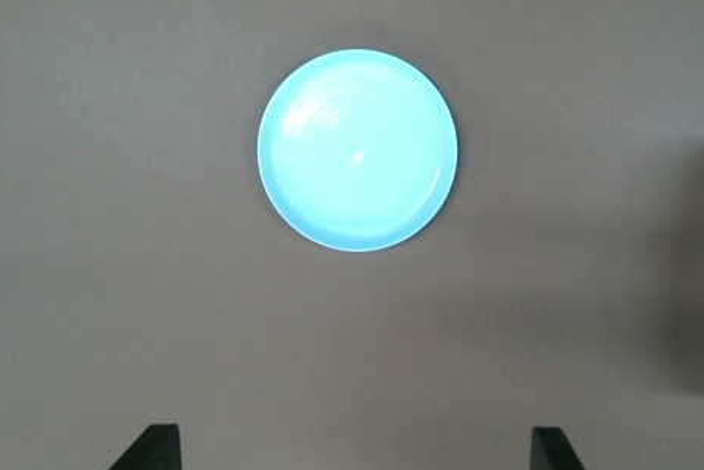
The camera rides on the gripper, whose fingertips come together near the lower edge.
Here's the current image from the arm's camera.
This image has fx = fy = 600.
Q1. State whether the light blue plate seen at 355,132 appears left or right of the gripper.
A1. left

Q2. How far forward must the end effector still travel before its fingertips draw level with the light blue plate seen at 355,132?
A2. 41.0 cm

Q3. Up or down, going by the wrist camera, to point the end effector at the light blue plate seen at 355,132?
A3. up

